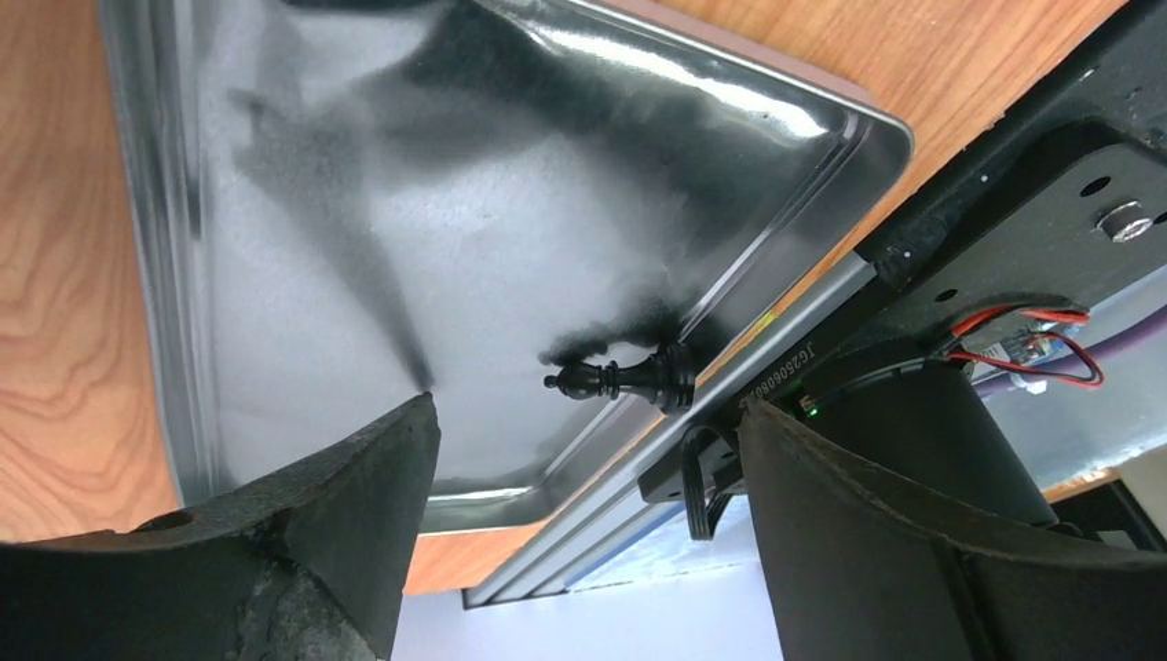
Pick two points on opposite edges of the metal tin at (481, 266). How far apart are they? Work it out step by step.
True size ≈ 12.9 cm
Opposite edges: (142, 266), (811, 266)
Size in pixels = 811 - 142 = 669 px
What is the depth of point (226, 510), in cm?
7.7
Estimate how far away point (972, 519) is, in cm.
7.6
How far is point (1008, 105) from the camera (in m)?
0.119
